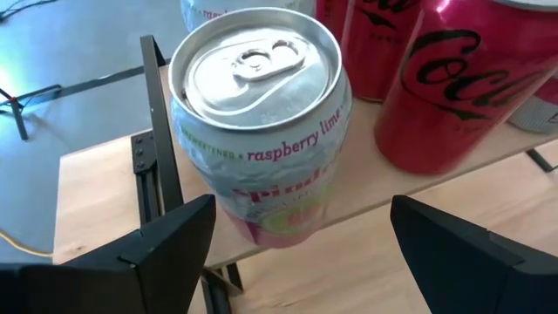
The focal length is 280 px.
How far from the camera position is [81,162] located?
396 millimetres

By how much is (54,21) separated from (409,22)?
2809mm

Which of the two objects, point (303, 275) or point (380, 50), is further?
point (303, 275)

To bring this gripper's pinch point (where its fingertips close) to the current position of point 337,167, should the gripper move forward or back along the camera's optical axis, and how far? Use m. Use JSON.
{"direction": "forward", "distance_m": 0.096}

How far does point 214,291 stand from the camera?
295 millimetres

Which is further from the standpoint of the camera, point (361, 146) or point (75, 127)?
point (75, 127)

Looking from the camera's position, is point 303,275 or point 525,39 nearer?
point 525,39

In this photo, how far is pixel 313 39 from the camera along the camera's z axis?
99 millimetres

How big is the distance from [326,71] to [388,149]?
0.11 m

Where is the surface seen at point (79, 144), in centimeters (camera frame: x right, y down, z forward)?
(-107.6, -8.1, 149.7)

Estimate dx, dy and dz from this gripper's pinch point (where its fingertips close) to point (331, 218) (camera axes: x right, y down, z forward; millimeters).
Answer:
(24, 20, 79)

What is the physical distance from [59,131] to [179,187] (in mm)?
1811

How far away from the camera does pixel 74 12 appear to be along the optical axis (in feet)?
7.05

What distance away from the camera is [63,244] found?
1.125ft

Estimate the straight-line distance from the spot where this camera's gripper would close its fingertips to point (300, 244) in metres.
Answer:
0.23

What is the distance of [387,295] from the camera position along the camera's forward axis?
294 mm

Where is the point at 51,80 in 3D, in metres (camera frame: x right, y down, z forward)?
(-1.454, -0.501, 1.773)

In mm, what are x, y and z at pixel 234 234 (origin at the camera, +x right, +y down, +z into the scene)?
(-30, 49, 187)

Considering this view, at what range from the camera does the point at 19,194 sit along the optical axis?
1.36 m

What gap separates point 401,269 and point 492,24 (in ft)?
0.88

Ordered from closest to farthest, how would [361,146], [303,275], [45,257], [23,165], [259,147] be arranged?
[259,147]
[361,146]
[303,275]
[45,257]
[23,165]

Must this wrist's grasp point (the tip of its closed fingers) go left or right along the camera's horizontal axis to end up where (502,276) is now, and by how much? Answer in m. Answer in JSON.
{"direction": "right", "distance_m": 0.037}

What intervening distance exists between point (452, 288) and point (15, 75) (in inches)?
100.61

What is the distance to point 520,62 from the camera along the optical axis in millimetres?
107

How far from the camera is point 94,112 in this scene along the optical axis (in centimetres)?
160.6

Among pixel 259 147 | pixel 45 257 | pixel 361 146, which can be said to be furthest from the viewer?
pixel 45 257

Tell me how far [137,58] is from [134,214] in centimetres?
181.4
